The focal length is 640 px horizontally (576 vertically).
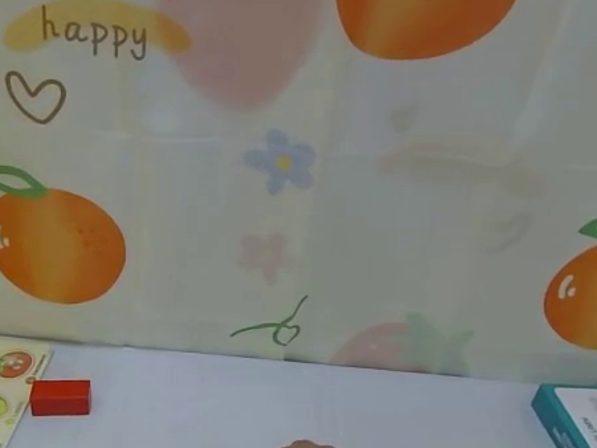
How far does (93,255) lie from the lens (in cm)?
66.4

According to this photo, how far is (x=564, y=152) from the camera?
64.3 cm

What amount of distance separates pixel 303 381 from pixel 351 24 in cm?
43.9

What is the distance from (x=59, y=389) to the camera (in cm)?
64.0

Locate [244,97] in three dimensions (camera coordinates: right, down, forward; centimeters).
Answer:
(-5.1, -12.6, 58.8)

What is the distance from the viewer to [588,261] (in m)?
0.710

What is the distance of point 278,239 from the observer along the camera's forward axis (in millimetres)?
673

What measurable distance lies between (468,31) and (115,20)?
0.972 feet

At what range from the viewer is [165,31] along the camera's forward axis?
54.8cm

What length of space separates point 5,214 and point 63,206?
0.071 m

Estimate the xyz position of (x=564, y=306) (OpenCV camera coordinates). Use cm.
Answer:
(28.8, 10.3, 74.2)

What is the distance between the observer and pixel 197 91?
58.0 centimetres

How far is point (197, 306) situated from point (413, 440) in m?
0.287

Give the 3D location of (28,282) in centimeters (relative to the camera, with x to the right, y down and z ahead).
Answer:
(-30.4, 7.2, 68.5)

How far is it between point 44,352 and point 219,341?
8.20 inches

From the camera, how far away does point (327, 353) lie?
76.7cm

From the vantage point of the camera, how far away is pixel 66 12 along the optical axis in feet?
1.744
